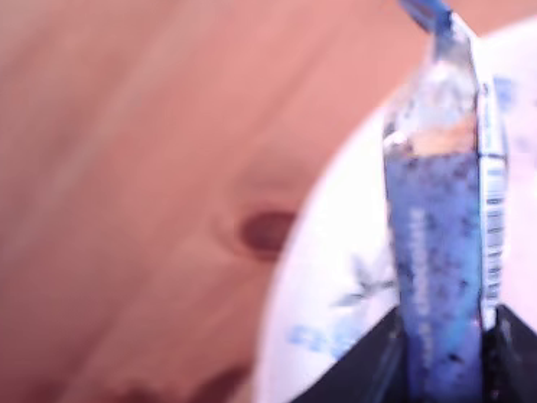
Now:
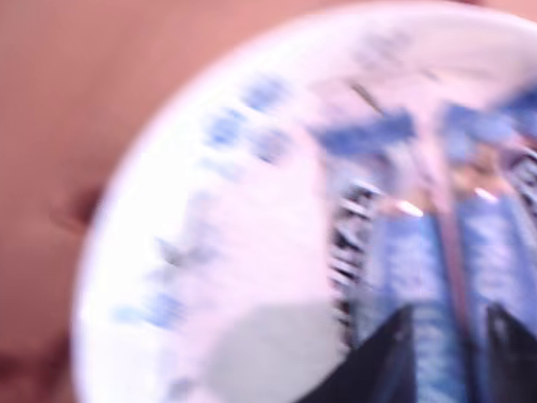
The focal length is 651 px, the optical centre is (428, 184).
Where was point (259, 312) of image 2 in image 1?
hidden
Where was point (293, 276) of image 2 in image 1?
hidden
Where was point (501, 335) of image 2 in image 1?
on the gripper
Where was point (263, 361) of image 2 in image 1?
out of view
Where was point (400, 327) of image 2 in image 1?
on the gripper
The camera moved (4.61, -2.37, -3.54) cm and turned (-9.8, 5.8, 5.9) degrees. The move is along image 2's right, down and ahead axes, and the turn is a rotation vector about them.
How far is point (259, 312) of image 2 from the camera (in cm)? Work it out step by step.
Same point in image 1: hidden, so can't triangulate
Depth: about 22.3 cm
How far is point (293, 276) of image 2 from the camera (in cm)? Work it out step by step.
Same point in image 1: hidden, so can't triangulate
Depth: about 22.3 cm
